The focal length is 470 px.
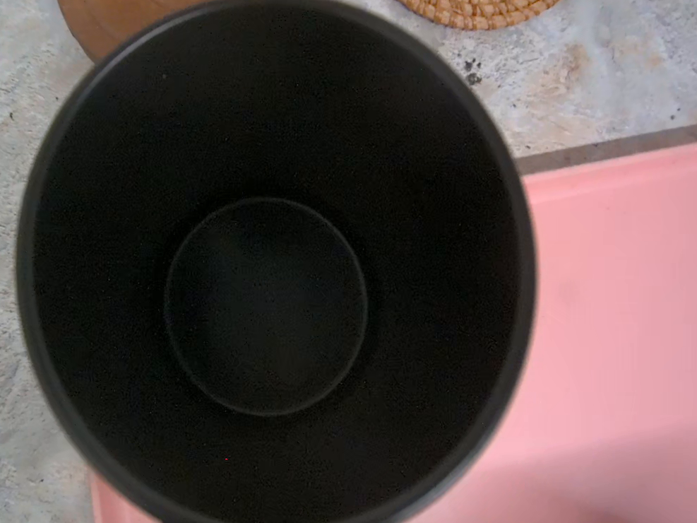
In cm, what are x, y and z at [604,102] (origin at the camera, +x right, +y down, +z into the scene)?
(10.6, -6.5, 23.7)

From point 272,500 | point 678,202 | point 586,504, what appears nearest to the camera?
point 272,500

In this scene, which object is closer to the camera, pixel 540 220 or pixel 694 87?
pixel 540 220

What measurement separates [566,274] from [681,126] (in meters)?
0.083

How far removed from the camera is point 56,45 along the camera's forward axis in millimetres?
184

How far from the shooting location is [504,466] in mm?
208

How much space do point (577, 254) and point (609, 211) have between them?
0.073 feet

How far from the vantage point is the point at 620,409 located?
8.69 inches

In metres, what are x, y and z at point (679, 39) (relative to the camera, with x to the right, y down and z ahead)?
(0.140, -0.093, 0.248)

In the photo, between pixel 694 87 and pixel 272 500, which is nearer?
pixel 272 500

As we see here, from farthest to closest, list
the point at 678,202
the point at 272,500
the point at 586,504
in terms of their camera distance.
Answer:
the point at 678,202
the point at 586,504
the point at 272,500

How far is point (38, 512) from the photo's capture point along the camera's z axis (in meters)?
0.167

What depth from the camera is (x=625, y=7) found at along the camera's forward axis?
244 mm

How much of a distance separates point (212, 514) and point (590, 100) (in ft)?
0.764

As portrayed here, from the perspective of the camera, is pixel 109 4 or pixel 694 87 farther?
pixel 694 87

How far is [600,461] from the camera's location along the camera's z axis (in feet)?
0.711

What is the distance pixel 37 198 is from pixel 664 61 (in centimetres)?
26.7

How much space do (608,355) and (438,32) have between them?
143 mm

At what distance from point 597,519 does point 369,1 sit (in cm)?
21.6

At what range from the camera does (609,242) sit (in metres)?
0.225

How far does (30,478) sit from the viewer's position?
0.167 metres

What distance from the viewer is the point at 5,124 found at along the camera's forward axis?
0.176 metres

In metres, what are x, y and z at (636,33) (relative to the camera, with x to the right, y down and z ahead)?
(0.122, -0.096, 0.244)
